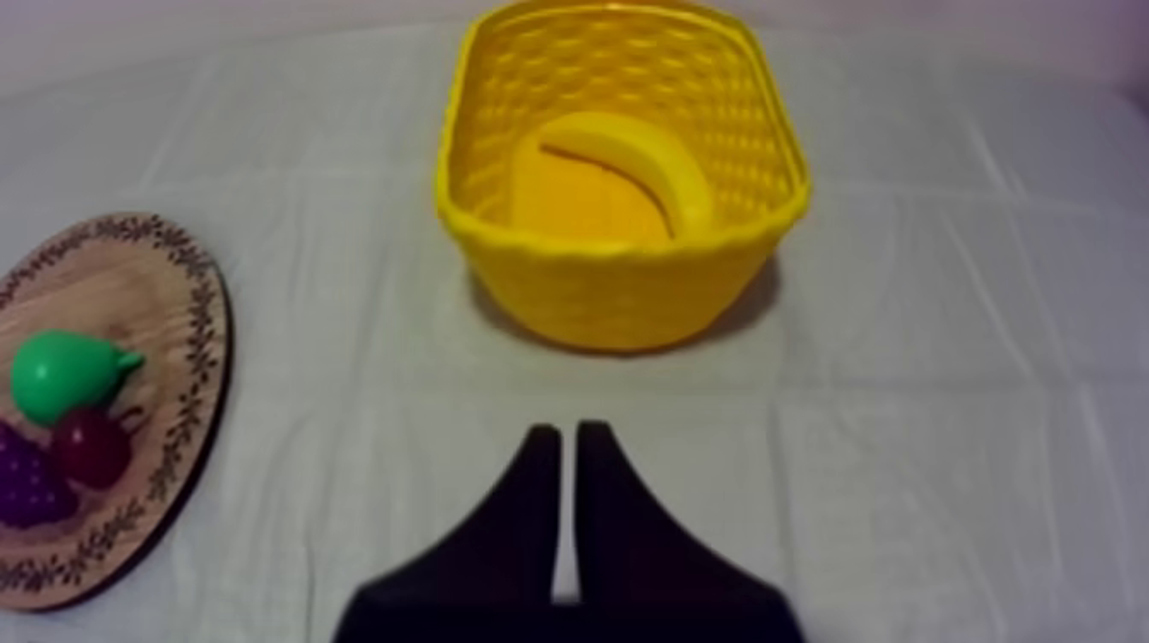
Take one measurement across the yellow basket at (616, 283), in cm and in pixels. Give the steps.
Actual size ≈ 17.7 cm
Opposite edges: (436, 176), (809, 176)
Size in the image = 809 − 436 = 373 px
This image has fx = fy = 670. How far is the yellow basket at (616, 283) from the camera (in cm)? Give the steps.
Depth = focal length × actual size ÷ size in the image = 670 × 17.7 ÷ 373 = 31.8 cm
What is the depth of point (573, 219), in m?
0.418
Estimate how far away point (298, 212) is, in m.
0.423
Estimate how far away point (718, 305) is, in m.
0.336
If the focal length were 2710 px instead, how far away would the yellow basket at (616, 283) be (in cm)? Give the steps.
Depth = focal length × actual size ÷ size in the image = 2710 × 17.7 ÷ 373 = 128.6 cm
